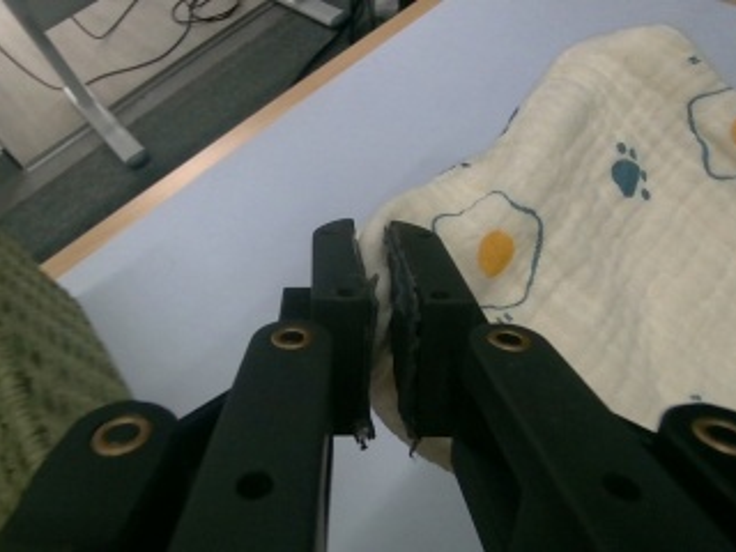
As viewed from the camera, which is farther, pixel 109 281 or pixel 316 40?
pixel 316 40

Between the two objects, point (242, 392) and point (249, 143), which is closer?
point (242, 392)

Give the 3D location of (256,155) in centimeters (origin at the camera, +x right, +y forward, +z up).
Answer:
(-8.3, 36.4, 8.9)

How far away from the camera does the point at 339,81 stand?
15.48 inches

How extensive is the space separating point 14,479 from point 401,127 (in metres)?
0.319

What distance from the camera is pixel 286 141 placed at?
36.6 cm

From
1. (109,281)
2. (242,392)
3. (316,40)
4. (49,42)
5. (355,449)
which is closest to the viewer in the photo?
(242,392)

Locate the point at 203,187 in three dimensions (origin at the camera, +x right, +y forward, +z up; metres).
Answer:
(-0.120, 0.354, 0.064)

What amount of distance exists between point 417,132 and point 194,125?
1.174 meters

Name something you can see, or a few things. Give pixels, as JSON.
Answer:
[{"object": "cloth", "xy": [642, 231]}]

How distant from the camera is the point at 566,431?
0.058 m

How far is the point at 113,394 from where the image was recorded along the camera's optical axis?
245 mm

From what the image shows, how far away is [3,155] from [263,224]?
1412mm

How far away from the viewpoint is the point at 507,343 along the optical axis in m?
0.076

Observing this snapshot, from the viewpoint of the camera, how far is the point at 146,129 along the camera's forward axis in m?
1.368

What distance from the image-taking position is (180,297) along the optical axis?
307 millimetres

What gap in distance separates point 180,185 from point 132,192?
1020 millimetres

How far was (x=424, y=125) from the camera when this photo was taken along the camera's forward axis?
35.7cm
